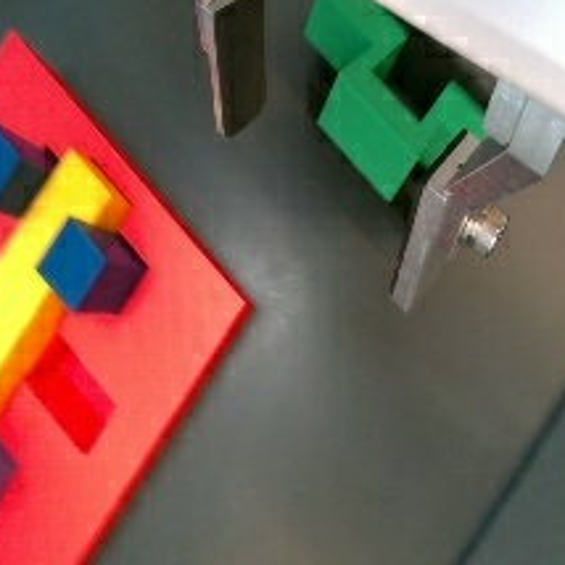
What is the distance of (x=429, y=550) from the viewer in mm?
317

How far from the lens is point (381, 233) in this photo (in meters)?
0.33

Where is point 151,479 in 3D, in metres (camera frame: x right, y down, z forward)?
(-0.105, 0.118, 0.334)

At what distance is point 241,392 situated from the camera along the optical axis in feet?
1.09

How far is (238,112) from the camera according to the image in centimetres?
16.7

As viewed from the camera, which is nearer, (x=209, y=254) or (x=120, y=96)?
(x=209, y=254)

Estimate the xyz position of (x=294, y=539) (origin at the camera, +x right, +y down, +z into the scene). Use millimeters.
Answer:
(9, 151, 324)

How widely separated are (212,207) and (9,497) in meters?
0.21

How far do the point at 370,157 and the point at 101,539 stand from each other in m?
0.30

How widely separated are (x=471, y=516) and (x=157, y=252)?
0.28m

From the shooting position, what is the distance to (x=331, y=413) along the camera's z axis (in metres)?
0.33

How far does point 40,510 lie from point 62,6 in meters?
0.31

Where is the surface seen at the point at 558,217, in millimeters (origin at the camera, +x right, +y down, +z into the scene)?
(220, -39, 321)

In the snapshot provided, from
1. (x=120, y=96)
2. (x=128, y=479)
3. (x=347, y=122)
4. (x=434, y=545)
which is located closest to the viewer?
(x=347, y=122)

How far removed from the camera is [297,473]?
12.85 inches

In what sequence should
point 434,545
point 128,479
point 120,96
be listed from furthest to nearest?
point 120,96 > point 434,545 > point 128,479

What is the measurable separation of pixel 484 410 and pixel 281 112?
0.792 ft

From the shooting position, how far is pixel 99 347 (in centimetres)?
28.8

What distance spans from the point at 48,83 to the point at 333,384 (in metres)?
0.27

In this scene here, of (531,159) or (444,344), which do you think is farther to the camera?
(444,344)

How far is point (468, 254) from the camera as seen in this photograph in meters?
0.33

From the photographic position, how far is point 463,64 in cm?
29.7

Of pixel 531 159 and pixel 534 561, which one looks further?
pixel 534 561
